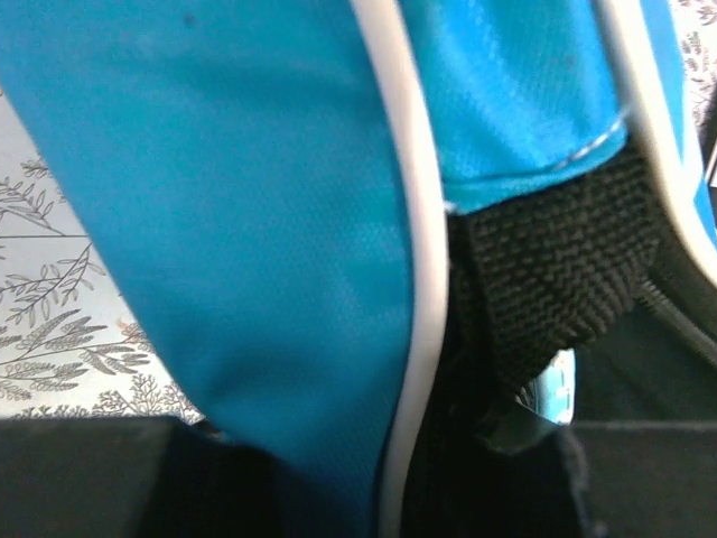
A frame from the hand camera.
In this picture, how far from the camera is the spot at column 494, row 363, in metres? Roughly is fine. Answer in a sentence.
From the look of it, the spot at column 494, row 363 is 0.07 m from the camera.
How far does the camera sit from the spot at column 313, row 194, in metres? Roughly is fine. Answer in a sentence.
Relative to the camera, the spot at column 313, row 194 sits at a depth of 0.06 m.
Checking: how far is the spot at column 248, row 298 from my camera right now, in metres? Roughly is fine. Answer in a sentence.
The distance from the camera to the spot at column 248, row 298 is 0.07 m.
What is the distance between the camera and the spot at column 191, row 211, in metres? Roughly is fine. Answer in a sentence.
The spot at column 191, row 211 sits 0.07 m from the camera.
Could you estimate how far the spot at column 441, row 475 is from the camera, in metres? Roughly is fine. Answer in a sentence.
The camera sees the spot at column 441, row 475 at a depth of 0.07 m.
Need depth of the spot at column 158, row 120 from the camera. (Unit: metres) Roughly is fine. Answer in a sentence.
The distance from the camera to the spot at column 158, row 120 is 0.07 m.
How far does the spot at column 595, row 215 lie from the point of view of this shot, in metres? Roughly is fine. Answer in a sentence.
The distance between the camera and the spot at column 595, row 215 comes out to 0.07 m.
